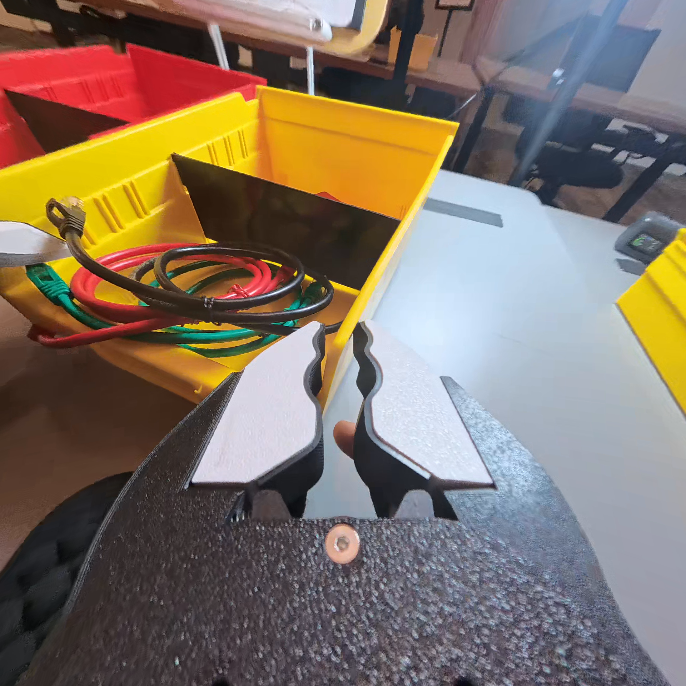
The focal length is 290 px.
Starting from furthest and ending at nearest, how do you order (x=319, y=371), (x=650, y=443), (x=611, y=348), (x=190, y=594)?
(x=611, y=348), (x=650, y=443), (x=319, y=371), (x=190, y=594)

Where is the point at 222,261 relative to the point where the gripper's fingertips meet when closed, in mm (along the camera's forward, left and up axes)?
(93, 99, 59)

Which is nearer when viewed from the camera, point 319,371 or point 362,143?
point 319,371

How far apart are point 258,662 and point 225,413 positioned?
52mm

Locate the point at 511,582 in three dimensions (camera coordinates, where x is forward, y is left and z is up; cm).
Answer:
(4.5, -2.7, -3.8)

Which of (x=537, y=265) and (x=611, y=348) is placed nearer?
(x=611, y=348)

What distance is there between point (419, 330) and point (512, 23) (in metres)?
3.020

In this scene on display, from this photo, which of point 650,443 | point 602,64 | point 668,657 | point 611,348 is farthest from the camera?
point 602,64

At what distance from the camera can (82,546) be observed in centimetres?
13.5

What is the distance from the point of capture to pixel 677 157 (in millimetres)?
1334

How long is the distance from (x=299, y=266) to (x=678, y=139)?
81.52 inches

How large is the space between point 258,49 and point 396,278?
1.699 m

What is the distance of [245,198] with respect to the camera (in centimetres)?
22.6

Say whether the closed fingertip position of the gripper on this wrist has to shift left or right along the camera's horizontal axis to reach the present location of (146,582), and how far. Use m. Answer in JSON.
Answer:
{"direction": "left", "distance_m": 0.030}

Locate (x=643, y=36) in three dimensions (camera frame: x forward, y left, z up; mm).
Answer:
(1542, -1609, 1643)

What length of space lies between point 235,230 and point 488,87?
1.590 m

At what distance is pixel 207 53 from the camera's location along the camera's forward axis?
154.2 cm

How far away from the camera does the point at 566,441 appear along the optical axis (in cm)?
23.0

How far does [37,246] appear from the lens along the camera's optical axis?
6.12 inches

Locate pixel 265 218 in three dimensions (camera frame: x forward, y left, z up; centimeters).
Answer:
(23.2, 6.2, 10.0)

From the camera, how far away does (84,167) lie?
180 millimetres

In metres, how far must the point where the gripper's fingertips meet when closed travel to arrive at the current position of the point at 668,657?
0.251

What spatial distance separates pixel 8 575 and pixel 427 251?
0.420 m

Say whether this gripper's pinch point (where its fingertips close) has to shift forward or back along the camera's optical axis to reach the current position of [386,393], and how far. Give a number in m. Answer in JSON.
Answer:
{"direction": "back", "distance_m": 0.058}

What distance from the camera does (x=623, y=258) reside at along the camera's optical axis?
478 mm

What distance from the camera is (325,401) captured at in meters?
0.144

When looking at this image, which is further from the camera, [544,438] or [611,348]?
[611,348]
